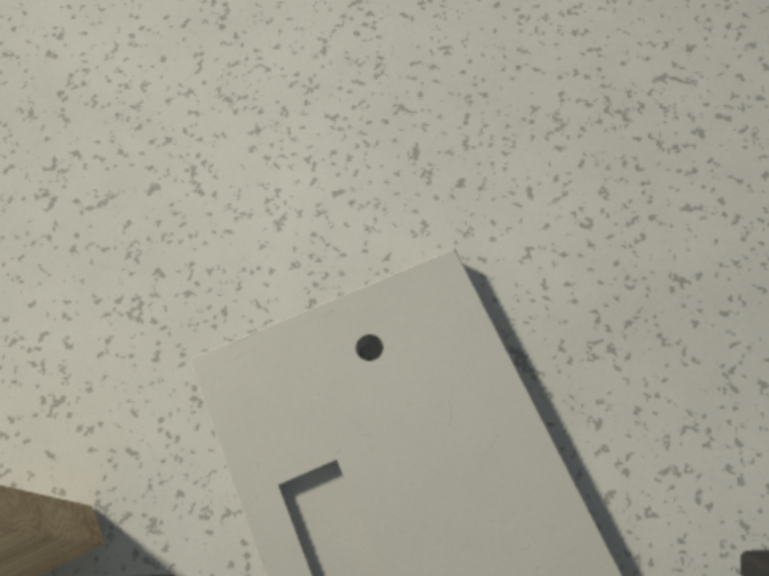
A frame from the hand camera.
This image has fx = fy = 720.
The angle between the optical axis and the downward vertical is 23 degrees.
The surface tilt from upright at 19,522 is 0 degrees.
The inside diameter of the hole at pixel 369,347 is 1 cm.
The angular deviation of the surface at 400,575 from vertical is 90 degrees.
